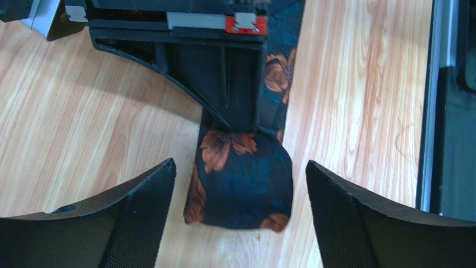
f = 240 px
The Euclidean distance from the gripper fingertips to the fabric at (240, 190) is 30 mm.
